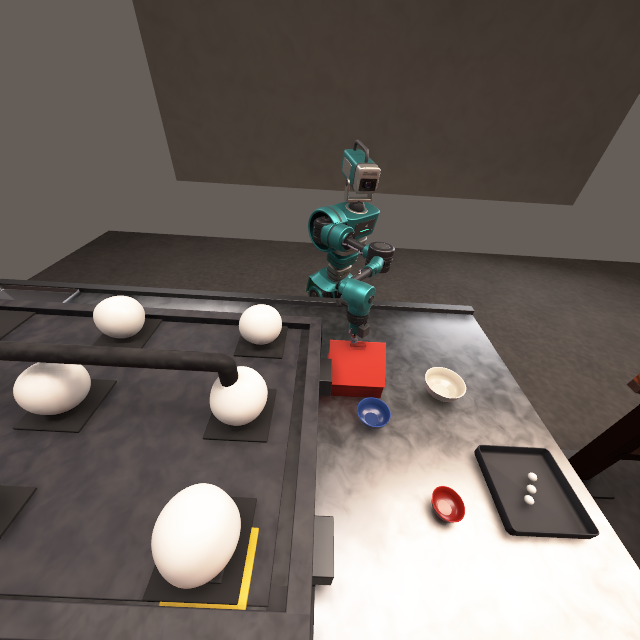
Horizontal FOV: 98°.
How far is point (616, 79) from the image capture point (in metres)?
5.013

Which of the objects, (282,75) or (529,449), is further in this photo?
(282,75)

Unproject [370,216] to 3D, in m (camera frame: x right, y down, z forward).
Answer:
(0.224, -0.459, 1.236)

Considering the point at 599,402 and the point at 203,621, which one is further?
the point at 599,402

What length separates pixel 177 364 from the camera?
0.503 meters

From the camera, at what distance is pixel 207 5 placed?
458.1 centimetres

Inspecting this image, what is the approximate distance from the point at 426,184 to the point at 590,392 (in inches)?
212.64

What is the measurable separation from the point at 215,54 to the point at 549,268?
6.474m

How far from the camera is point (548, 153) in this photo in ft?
18.854

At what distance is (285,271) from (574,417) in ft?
9.369

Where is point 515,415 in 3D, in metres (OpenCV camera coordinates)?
(0.629, 0.307, 0.897)

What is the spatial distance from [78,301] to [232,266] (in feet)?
7.101

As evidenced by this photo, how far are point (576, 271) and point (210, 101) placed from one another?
6.768m

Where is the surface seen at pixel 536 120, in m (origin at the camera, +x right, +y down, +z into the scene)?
(4.200, -3.871, 5.412)

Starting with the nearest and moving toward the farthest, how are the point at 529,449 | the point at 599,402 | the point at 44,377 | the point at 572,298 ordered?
the point at 44,377 → the point at 529,449 → the point at 599,402 → the point at 572,298

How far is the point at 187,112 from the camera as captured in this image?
5.478 meters

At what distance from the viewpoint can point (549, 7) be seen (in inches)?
177.04

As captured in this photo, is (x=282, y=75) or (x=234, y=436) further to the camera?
(x=282, y=75)

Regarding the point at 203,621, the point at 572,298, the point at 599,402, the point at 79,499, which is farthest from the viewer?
the point at 572,298

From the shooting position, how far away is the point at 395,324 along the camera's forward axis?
1232 millimetres

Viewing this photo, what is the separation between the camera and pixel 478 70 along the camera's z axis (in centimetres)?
498.7

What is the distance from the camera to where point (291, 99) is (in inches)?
209.07

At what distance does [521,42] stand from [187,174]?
6.694m
